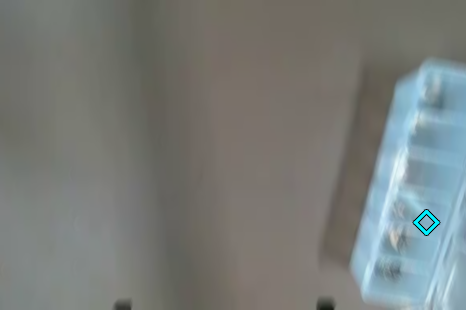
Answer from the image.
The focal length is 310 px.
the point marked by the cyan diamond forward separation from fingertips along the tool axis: 31.1cm
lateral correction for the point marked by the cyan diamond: Right: 28.0cm
